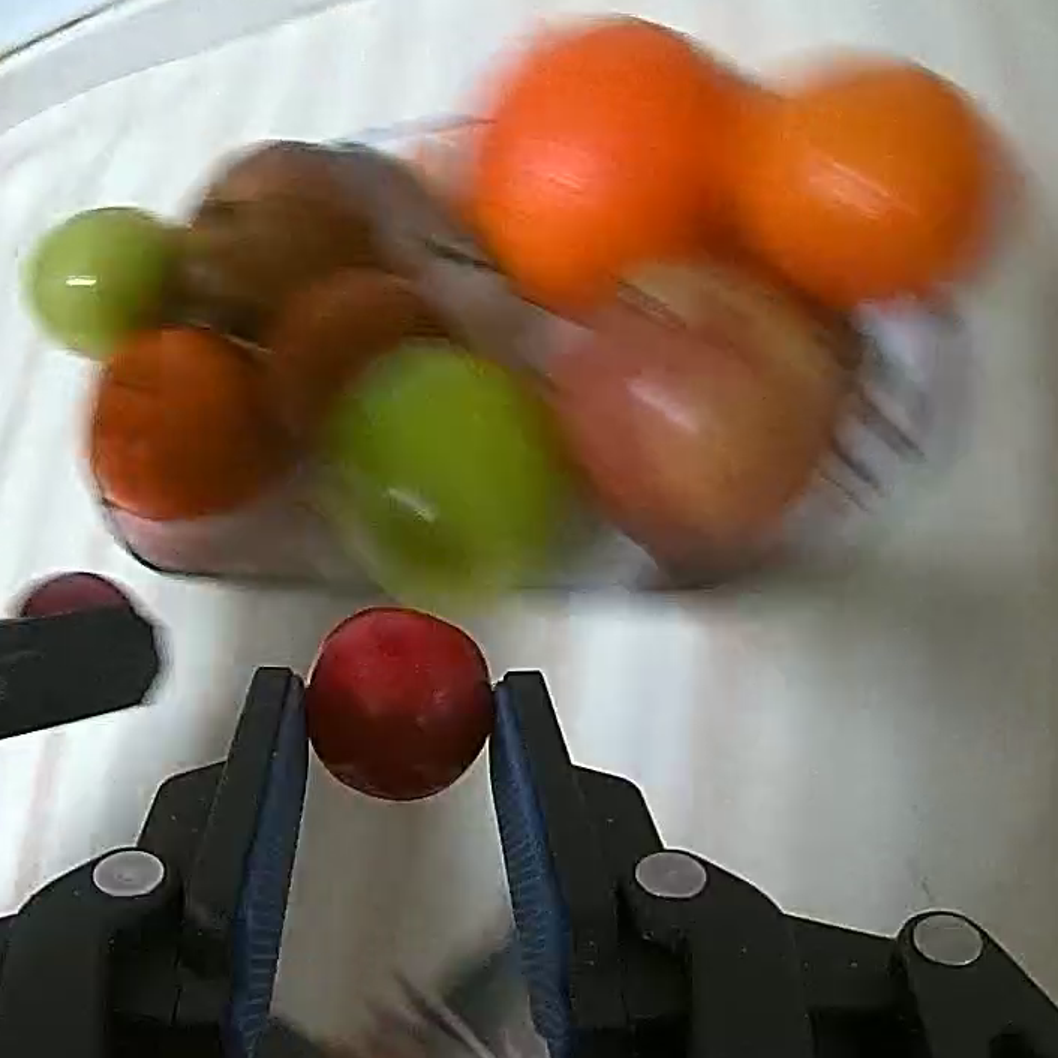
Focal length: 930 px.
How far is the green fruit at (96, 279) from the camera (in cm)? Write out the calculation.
Actual size ≈ 5.0 cm
Opposite edges: (73, 349), (121, 207)
Size in the image = √((121 − 73)² + (349 − 207)²) = 150 px
Depth = focal length × actual size / size in the image = 930 × 5.0 / 150 = 31.0 cm
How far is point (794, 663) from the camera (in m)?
0.209
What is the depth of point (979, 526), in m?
0.198
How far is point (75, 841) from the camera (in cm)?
28.9
